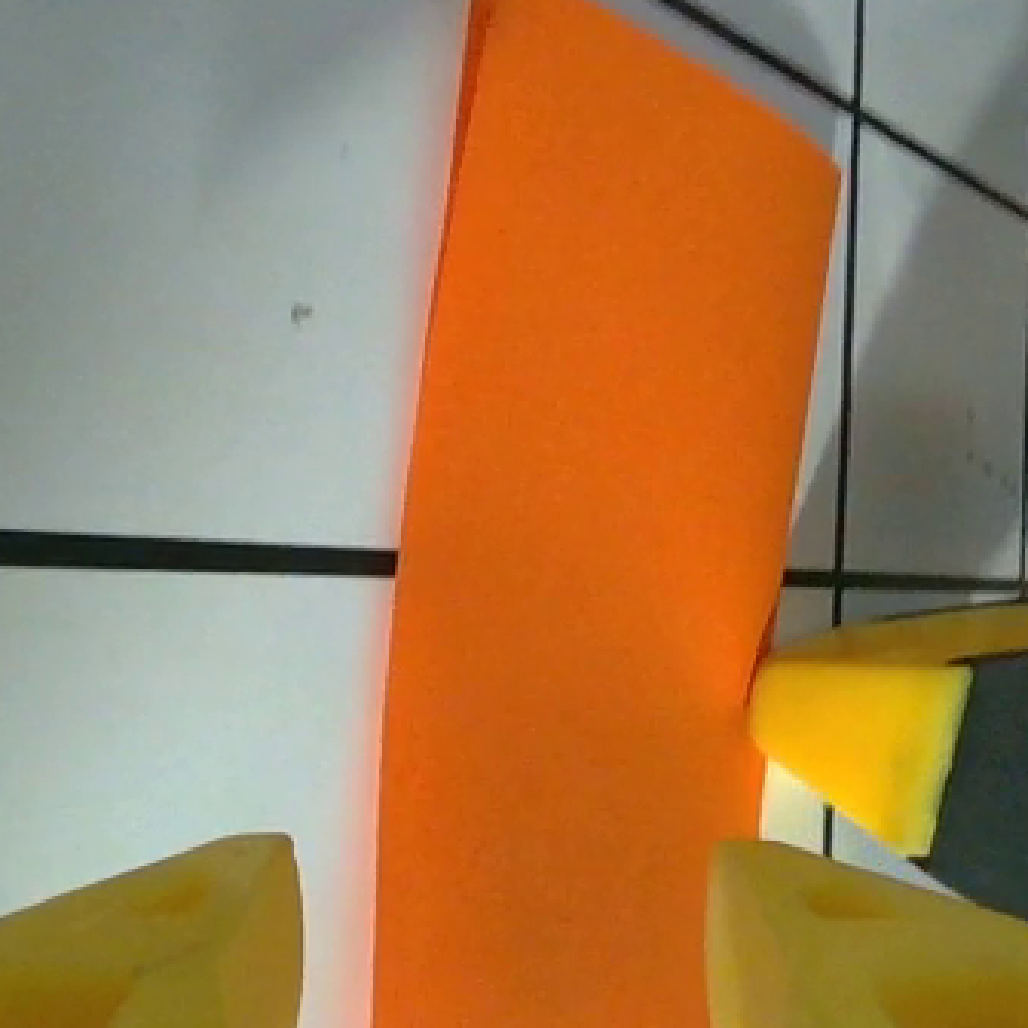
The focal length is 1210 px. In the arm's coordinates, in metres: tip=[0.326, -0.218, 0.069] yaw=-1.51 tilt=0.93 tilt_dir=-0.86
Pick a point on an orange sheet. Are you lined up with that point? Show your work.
Orange sheet: at (640, 218)
Spot straight below the gripper: (103, 779)
Offset right in the picture: about 0.093 m
Offset up in the picture: about 0.078 m
Picture right, in the arm's axes = (cos(yaw), sin(yaw)) = (cos(-1.51), sin(-1.51)) = (0.061, -0.998)
Picture up, in the arm's axes = (-sin(yaw), cos(yaw)) = (0.998, 0.061)
Move = offset right * picture right + offset up * picture up = 0.093 * (0.061, -0.998) + 0.078 * (0.998, 0.061) = (0.084, -0.088) m
New position = tip + move = (0.326, -0.218) + (0.084, -0.088) = (0.410, -0.306) m
Length of the move = sqrt(0.084^2 + (-0.088)^2) = 0.122 m
Lined up (within 0.02 m)? 0.122 >= 0.02, so no
